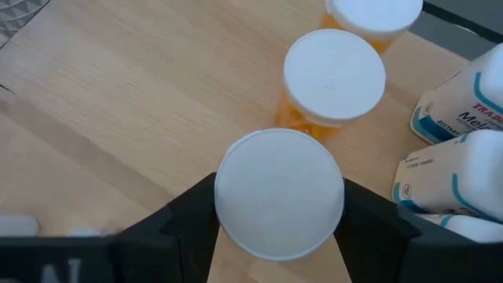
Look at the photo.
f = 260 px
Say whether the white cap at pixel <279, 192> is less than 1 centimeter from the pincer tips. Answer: Nope
